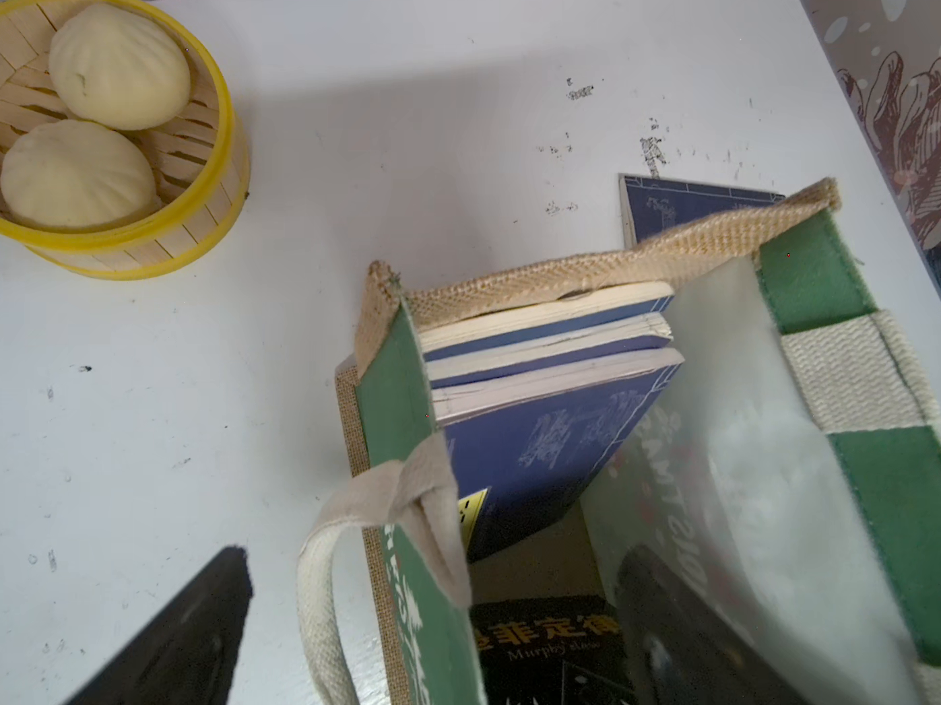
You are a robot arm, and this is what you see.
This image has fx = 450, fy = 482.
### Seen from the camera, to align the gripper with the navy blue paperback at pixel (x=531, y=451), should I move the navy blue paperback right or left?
left

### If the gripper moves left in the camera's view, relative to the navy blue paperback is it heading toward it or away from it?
away from it

